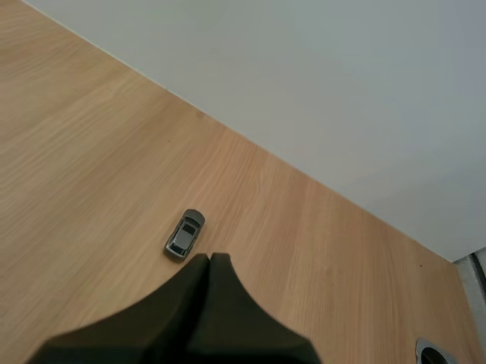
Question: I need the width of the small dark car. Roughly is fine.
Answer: approx. 24 millimeters

